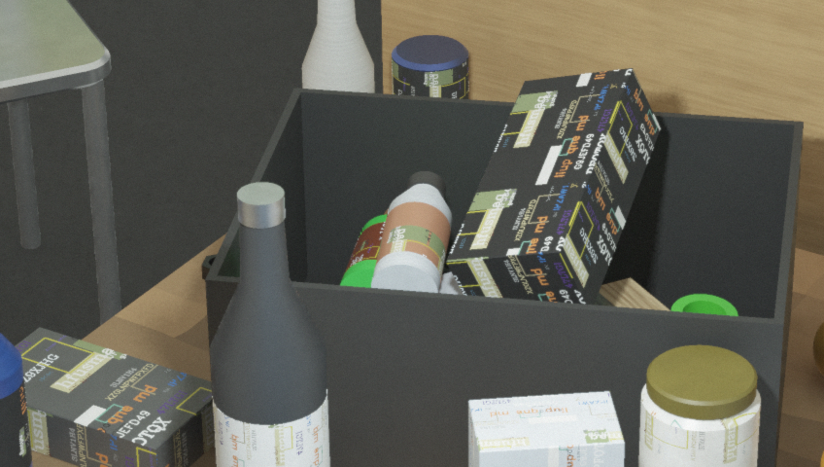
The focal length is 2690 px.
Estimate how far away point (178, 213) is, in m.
3.887
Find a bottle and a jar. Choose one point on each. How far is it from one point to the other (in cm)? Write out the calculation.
Bottle: pixel (268, 352), depth: about 173.3 cm
Jar: pixel (700, 410), depth: about 176.5 cm
Gap across the image: about 28.4 cm
Depth gap = 176.5 - 173.3 = 3.2 cm
Distance = sqrt(gap across the image^2 + depth gap^2) = sqrt(28.4^2 + 3.2^2) = 28.6 cm
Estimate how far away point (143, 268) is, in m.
3.753
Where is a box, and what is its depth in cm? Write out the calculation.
Location: (557, 190)
Edges: (490, 159), (629, 212)
Size in pixels = sqrt((629 - 490)^2 + (212 - 159)^2) = 149 px
True size: about 10.8 cm
Depth = focal length * true size / size in pixels = 2690 * 10.8 / 149 = 195.0 cm
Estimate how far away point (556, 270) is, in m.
1.888
